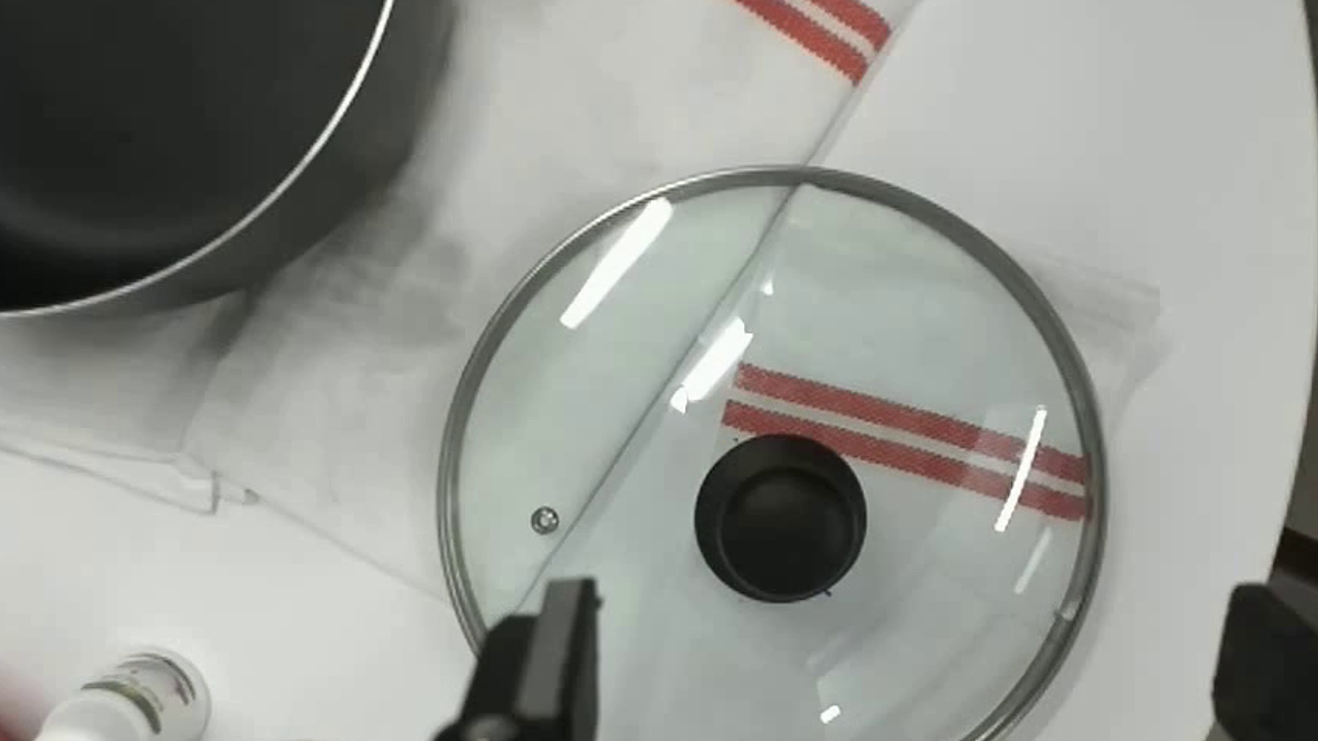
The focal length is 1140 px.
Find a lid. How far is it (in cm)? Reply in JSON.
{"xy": [732, 386], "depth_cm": 42.5}
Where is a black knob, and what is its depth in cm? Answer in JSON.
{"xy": [782, 503], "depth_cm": 37.1}
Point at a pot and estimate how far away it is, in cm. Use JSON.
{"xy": [44, 123], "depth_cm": 40.3}
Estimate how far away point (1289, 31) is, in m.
0.415
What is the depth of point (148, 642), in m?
0.434
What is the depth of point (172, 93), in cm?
40.4
